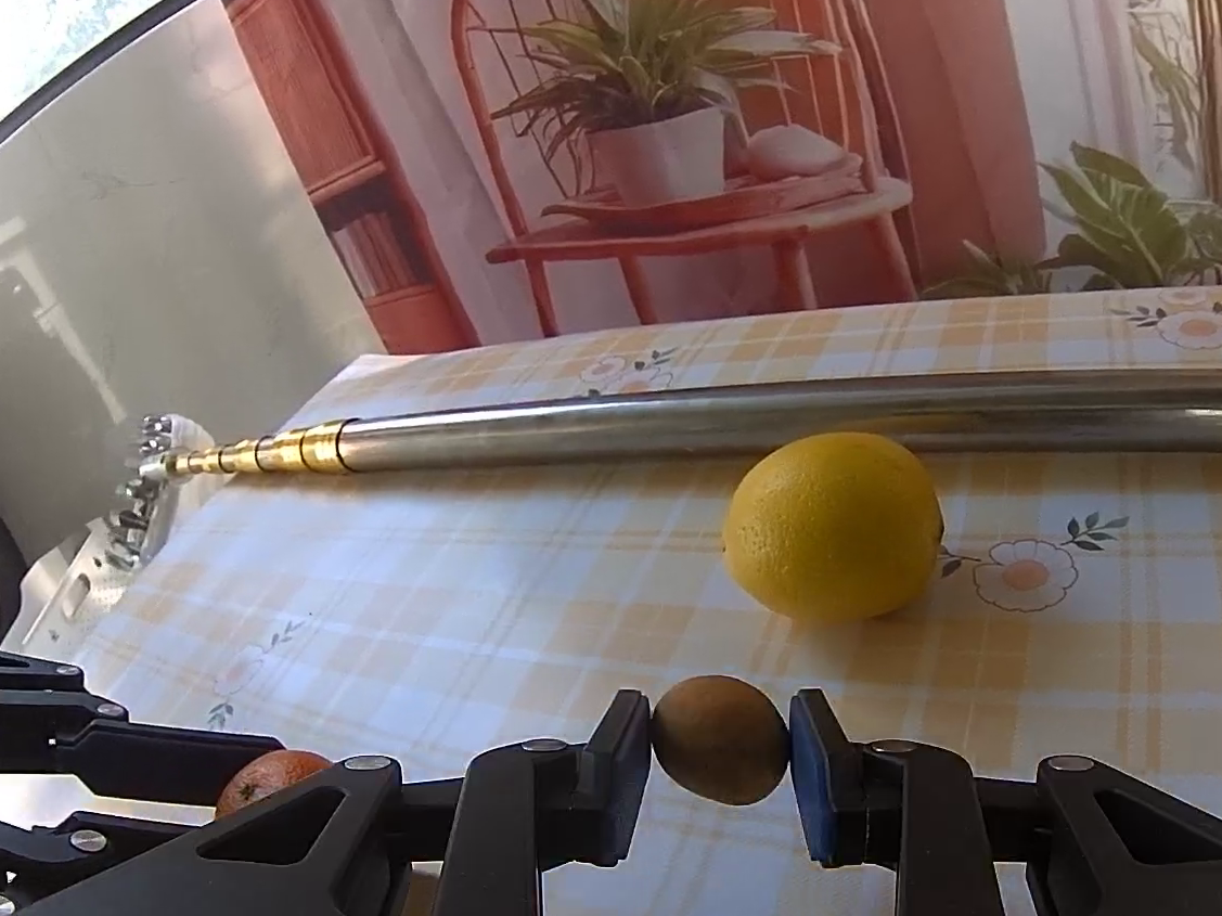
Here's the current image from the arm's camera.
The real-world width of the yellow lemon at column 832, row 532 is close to 2.4in.
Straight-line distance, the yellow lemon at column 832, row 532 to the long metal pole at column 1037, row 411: 3.8in.
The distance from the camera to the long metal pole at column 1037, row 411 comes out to 9.9in.
